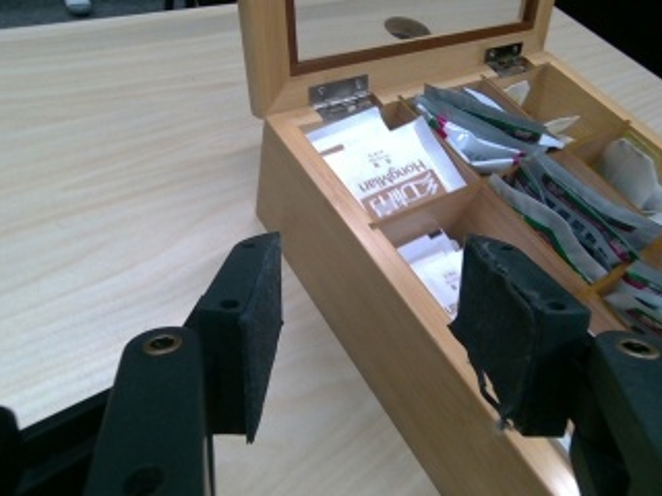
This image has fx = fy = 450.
Quick check: width of the hinge at column 340, row 98?

2cm

